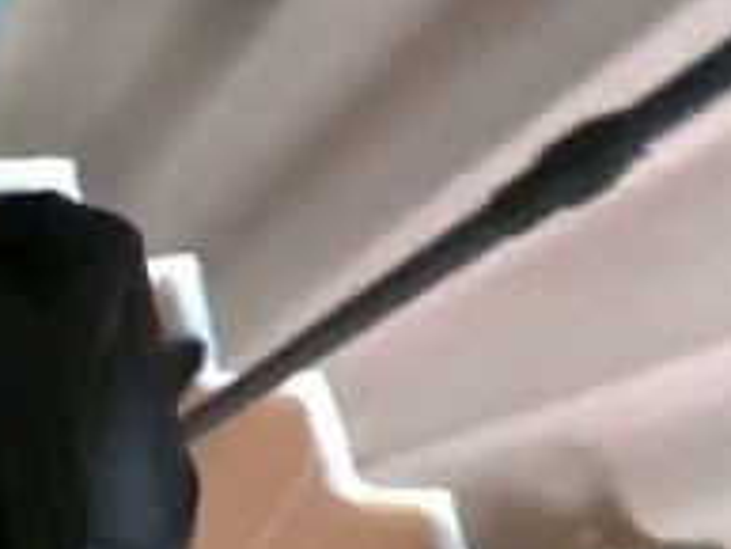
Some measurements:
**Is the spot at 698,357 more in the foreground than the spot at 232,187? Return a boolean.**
true

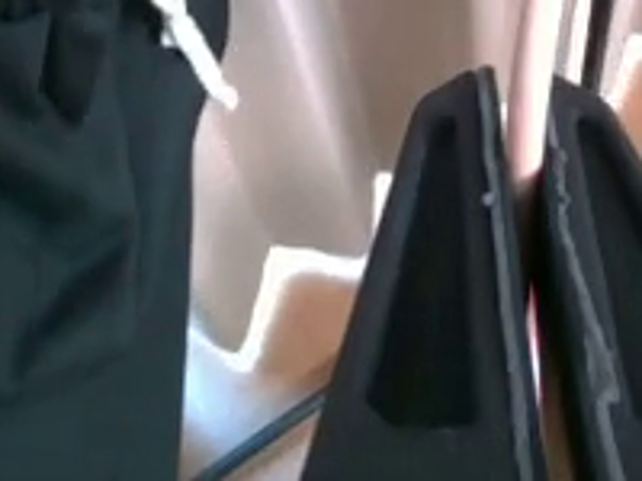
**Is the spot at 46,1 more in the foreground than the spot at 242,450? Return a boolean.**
true

